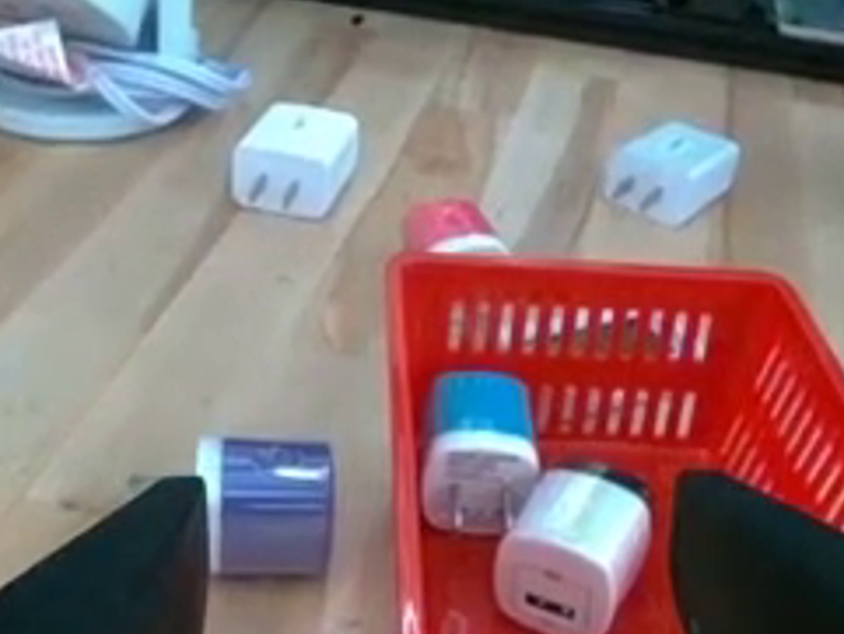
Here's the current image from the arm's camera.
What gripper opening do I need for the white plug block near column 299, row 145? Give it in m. Around 0.044 m, I'd say.
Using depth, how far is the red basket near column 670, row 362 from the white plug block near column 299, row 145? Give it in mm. I get 178 mm.
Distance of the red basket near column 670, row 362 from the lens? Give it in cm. Estimated at 32.8 cm.
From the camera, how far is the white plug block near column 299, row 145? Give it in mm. 440 mm or so.
